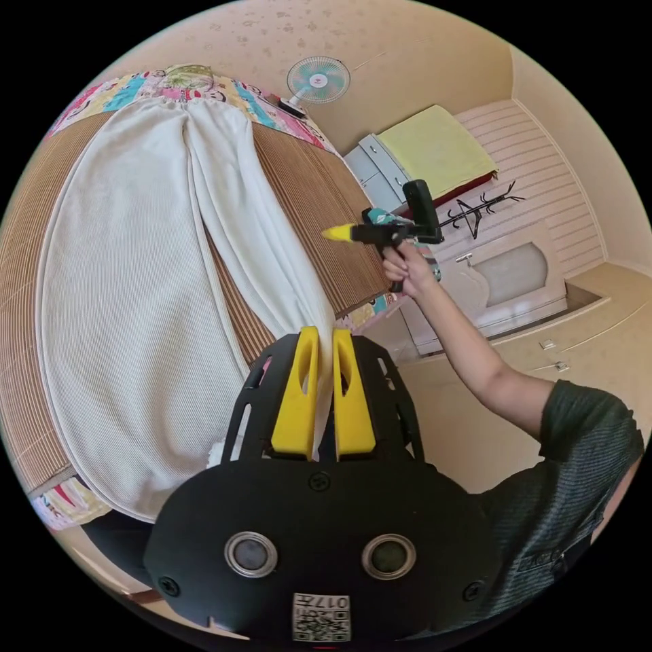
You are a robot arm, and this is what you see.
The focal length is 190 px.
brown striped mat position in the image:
(310, 194)
